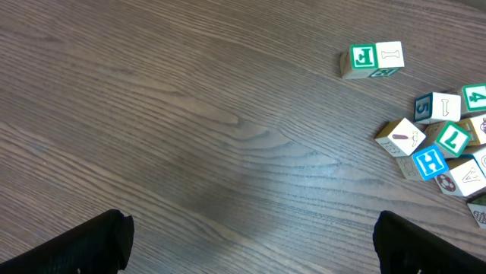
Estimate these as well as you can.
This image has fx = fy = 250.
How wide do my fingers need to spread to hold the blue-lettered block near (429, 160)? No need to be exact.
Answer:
~3 cm
